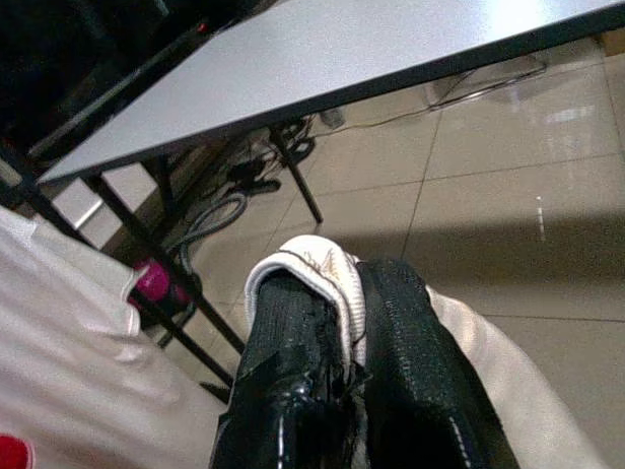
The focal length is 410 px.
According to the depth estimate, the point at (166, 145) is 52.9 centimeters from the camera.
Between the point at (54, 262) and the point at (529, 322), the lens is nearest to the point at (54, 262).
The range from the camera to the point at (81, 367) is 61.2 centimeters.
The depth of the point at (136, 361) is 65.2 centimeters.
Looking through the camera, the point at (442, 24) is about 38.0 centimeters away.
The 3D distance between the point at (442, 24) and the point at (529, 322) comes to 68.7 centimeters.
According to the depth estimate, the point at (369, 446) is 6.6 centimeters from the camera.
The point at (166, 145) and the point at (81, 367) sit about 36.2 centimeters from each other.
